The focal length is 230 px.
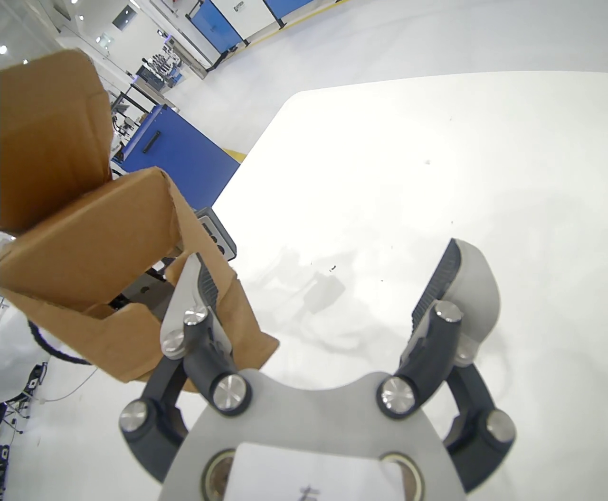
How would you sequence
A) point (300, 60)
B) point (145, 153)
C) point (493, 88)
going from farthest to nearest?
point (300, 60), point (145, 153), point (493, 88)

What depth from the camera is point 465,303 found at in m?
0.075

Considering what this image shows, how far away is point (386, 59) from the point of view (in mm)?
1646

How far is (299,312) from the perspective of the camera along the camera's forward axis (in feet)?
1.109

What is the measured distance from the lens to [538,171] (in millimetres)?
246

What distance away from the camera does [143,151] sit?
1.130 m

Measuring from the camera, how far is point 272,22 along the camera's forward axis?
3.712 meters

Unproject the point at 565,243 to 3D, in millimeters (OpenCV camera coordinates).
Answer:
(244, 5, 208)

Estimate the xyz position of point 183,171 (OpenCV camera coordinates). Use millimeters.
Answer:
(-737, -390, 1292)

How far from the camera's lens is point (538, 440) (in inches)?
6.39

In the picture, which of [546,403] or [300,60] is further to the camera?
[300,60]

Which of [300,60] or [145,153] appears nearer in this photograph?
[145,153]

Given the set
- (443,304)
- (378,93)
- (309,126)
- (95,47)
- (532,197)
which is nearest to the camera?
(443,304)

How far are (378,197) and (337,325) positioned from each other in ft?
0.646

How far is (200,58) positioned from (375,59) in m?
4.548

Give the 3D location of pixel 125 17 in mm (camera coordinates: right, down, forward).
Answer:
(-3696, -4383, 4004)

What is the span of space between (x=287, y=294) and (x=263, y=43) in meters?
4.895

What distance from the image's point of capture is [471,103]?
1.085 feet

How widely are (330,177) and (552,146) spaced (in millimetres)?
299

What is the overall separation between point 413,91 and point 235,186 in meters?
0.468

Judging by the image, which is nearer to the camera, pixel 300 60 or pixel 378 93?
pixel 378 93

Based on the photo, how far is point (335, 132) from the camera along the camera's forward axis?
485 millimetres

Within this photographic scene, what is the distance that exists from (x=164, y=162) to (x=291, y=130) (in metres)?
0.987
